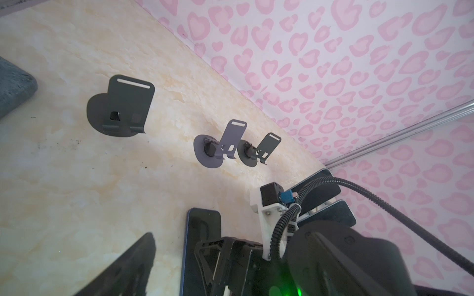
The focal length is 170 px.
Does the phone stand near (117, 109) lie on the left-hand or right-hand side of the gripper? left
how much further does the gripper need to advance to be level with the phone stand near (117, 109) approx. 18.0 cm
